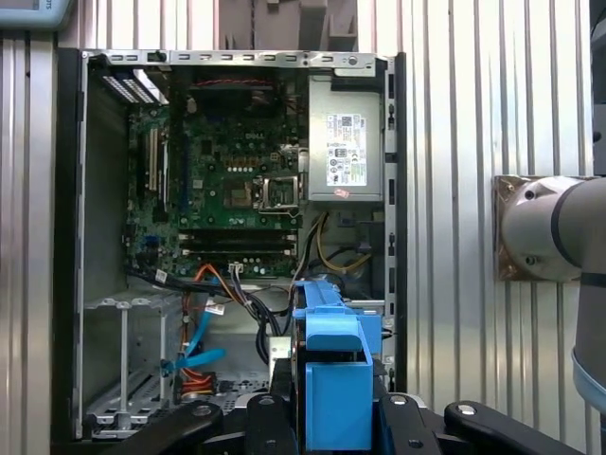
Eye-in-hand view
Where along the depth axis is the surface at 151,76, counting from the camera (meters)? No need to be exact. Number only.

0.43

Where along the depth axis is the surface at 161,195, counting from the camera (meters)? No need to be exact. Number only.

0.46

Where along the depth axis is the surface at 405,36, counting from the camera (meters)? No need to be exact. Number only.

0.57

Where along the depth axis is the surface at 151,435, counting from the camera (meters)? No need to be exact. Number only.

0.10

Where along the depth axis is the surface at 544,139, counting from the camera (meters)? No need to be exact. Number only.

0.57

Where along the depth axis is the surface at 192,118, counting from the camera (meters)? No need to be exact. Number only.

0.54

